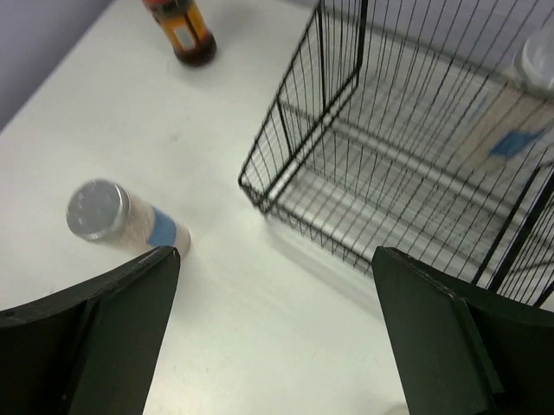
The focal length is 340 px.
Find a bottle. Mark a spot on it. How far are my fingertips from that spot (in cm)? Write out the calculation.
Where the fingertips would meet: pixel (274, 253), depth ~ 14.9 cm
Bottle: pixel (179, 19), depth ~ 44.8 cm
Forward = object depth - fingertip depth = 44.8 - 14.9 = 29.9 cm
Right of the fingertips ~ -12.5 cm
Down from the fingertips ~ -26.9 cm
Distance = sqrt(forward**2 + right**2 + down**2) = sqrt(29.9**2 + (-12.5)**2 + (-26.9)**2) = 42.1 cm
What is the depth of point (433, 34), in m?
0.462
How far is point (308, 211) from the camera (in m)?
0.426
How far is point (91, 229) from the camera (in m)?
0.298
